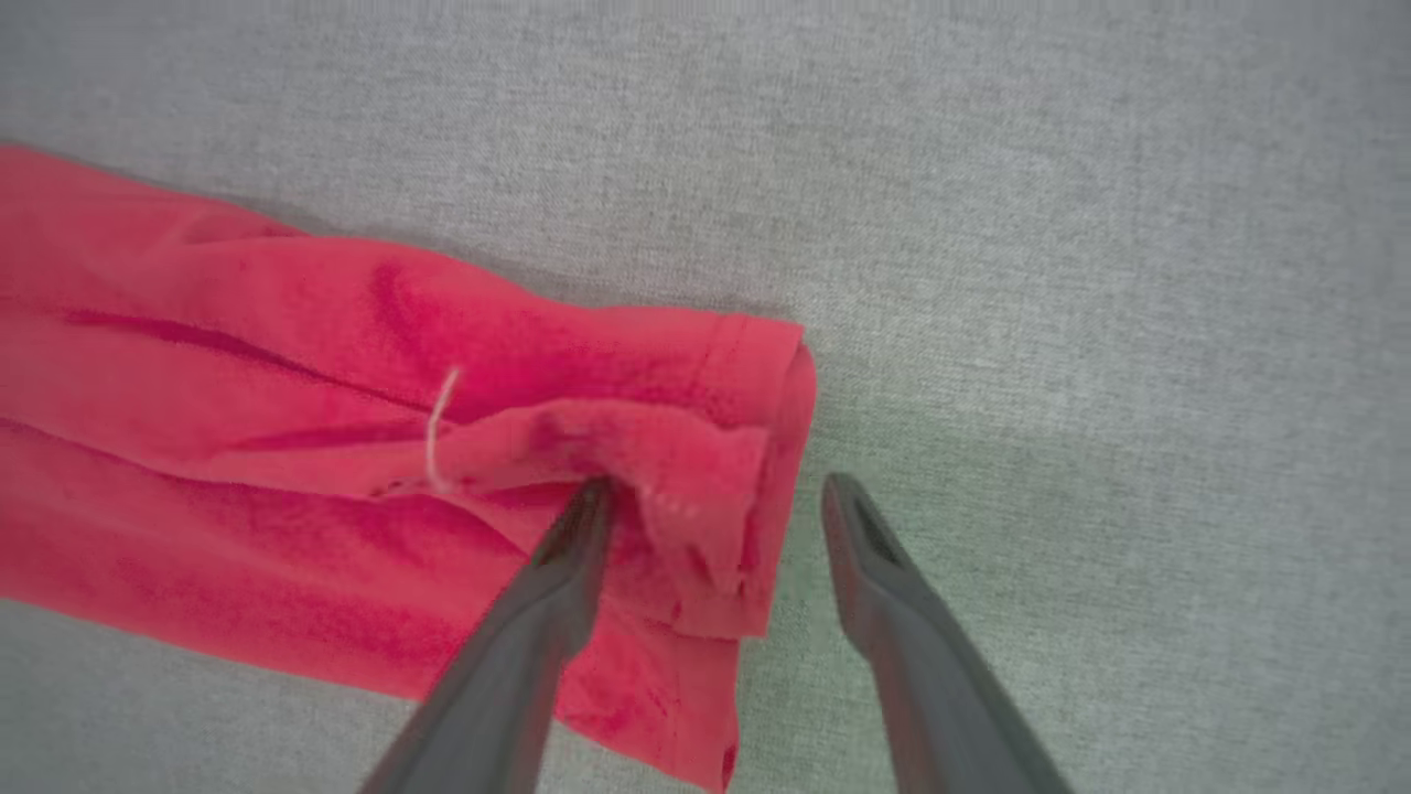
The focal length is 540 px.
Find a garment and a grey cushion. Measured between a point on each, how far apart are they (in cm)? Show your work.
Garment: pixel (233, 349), depth: about 13.1 cm
Grey cushion: pixel (1065, 205), depth: about 13.2 cm
Offset in the image plane: about 21.0 cm
Depth offset = 13.2 - 13.1 = 0.1 cm
Straight-line distance = sqrt(offset in the image plane^2 + depth offset^2) = sqrt(21.0^2 + 0.1^2) = 21.0 cm
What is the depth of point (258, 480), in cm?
12.7
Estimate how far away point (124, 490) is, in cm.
13.8
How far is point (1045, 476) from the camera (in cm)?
13.0
